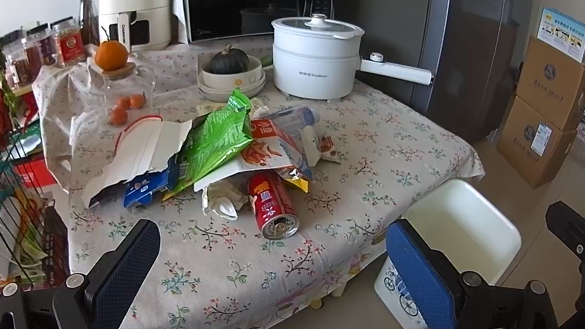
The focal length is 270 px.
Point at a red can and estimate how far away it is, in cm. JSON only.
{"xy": [274, 206], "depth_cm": 32.0}
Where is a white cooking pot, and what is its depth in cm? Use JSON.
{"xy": [312, 57], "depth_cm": 59.5}
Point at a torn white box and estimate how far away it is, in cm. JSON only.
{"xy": [145, 146], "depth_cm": 39.5}
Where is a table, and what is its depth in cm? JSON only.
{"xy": [394, 154], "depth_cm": 48.9}
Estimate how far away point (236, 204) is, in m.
0.356
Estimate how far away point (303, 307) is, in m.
0.381
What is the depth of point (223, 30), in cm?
71.1
